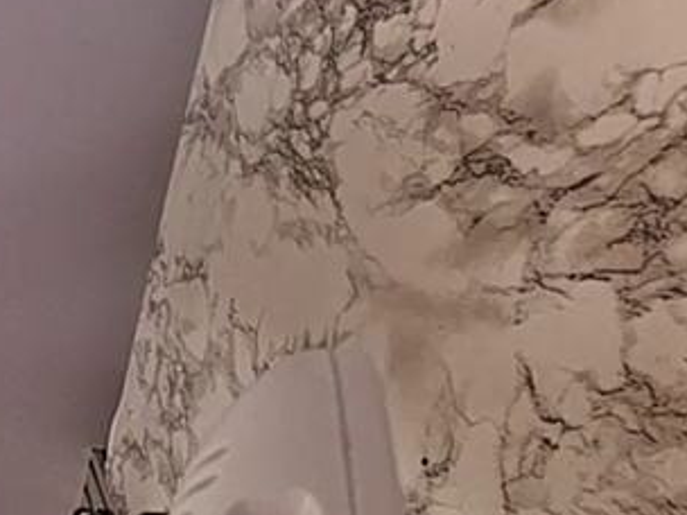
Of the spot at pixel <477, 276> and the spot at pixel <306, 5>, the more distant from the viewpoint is the spot at pixel <306, 5>.
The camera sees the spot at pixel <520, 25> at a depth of 25.9 cm.
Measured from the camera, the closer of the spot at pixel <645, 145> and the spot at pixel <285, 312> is the spot at pixel <645, 145>.
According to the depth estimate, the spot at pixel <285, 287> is 40.2 cm from the camera.
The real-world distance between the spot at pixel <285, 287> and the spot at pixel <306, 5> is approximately 17.8 cm.
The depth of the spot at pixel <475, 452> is 24.1 cm.
